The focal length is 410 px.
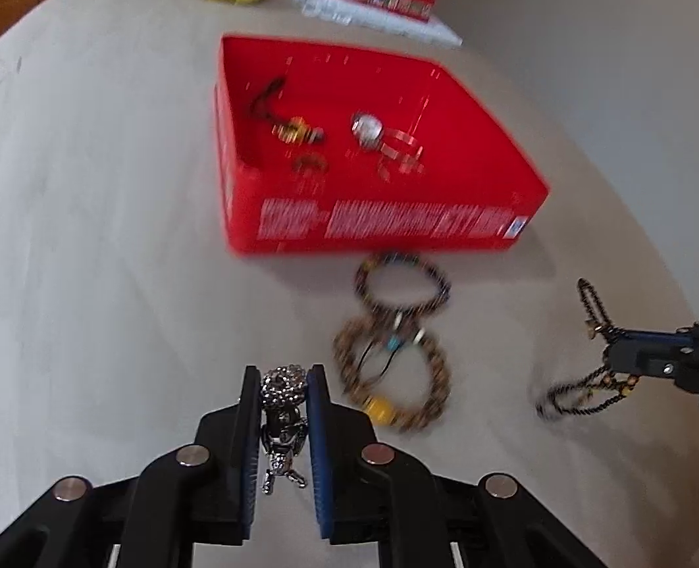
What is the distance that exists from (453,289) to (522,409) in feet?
0.331

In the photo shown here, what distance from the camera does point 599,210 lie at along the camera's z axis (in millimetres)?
476

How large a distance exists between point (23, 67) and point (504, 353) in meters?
0.604

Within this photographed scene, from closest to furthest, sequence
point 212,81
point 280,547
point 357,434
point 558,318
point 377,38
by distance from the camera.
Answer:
point 357,434
point 280,547
point 558,318
point 212,81
point 377,38

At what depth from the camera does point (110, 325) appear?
0.197 meters

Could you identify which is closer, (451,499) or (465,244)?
(451,499)

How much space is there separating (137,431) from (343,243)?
174 millimetres

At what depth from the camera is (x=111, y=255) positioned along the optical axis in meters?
0.223

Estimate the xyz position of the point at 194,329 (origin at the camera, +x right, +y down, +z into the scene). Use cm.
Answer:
(-8.6, 2.6, 21.4)

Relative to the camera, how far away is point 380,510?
2.73 inches

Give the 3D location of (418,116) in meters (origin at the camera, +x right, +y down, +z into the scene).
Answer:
(0.088, -0.199, 0.451)

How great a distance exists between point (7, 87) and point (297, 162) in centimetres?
36.4

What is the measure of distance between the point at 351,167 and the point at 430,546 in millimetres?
326

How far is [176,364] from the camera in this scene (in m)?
0.197

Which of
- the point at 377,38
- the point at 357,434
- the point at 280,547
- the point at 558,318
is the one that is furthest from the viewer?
the point at 377,38

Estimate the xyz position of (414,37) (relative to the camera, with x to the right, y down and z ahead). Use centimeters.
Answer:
(14.9, -49.1, 70.0)

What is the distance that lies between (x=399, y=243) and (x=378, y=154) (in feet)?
0.414

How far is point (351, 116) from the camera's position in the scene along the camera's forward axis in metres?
0.405

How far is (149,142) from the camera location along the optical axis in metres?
0.295

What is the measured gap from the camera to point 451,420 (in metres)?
0.227

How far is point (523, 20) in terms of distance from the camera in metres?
1.193

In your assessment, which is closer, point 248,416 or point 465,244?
point 248,416

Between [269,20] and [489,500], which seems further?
[269,20]
